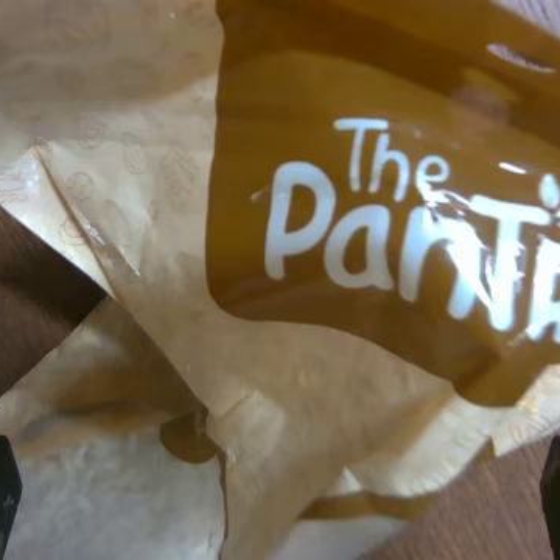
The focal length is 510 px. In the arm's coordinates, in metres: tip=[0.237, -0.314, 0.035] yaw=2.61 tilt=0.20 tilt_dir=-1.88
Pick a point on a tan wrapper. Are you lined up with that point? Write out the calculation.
Tan wrapper: pixel (59, 91)
Spot straight below the gripper: (283, 464)
Gap right in the image ~ -0.029 m
Gap up in the image ~ 0.064 m
Image right, in the arm's axes = (cos(yaw), sin(yaw)) = (cos(2.61), sin(2.61)) = (-0.862, 0.507)
Image up, in the arm's axes = (-sin(yaw), cos(yaw)) = (-0.507, -0.862)
Move = gap right * image right + gap up * image up = -0.029 * (-0.862, 0.507) + 0.064 * (-0.507, -0.862) = (-0.007, -0.070) m
Target = tip + move = (0.237, -0.314) + (-0.007, -0.070) = (0.230, -0.384) m
Length of the move = sqrt((-0.007)**2 + (-0.070)**2) = 0.070 m
Lined up (within 0.02 m)? 0.070 >= 0.02, so no
